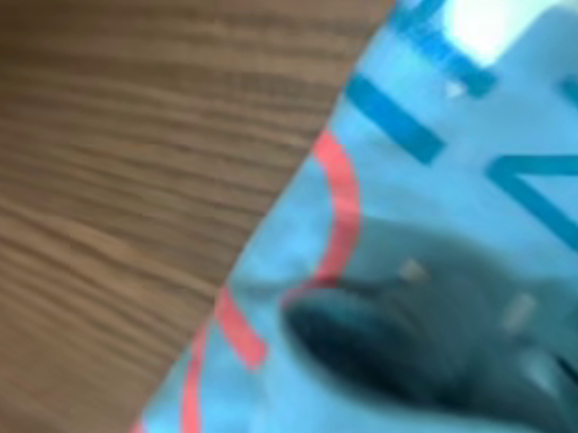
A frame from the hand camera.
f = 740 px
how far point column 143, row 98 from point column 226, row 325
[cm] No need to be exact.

9 cm

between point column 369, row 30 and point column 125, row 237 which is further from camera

Point column 125, row 237

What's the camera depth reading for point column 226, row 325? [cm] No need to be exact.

20 cm

